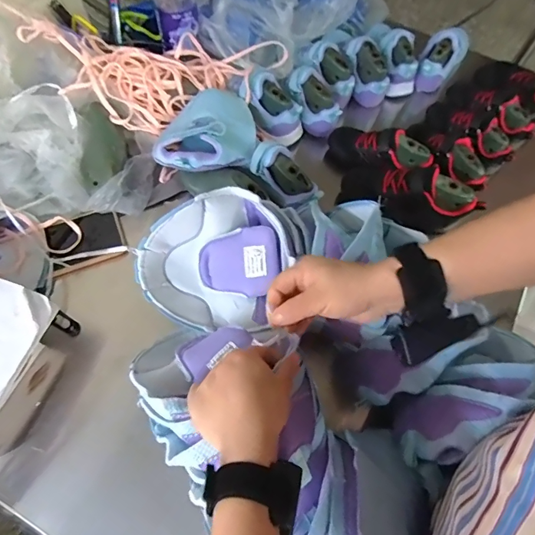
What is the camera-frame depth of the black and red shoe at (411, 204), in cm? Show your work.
Edges: (348, 171), (469, 213)
Actual size across the view ≈ 18.9 cm
Size in pixels = √((469 − 348)² + (213 − 171)²) = 128 px
Focal length ≈ 400 px
Depth = focal length × actual size ÷ size in pixels = 400 × 18.9 ÷ 128 = 59.1 cm
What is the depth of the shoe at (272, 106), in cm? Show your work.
Edges: (249, 76), (301, 135)
Actual size across the view ≈ 12.6 cm
Size in pixels = √((301 − 249)² + (135 − 76)²) = 79 px
Depth = focal length × actual size ÷ size in pixels = 400 × 12.6 ÷ 79 = 63.8 cm
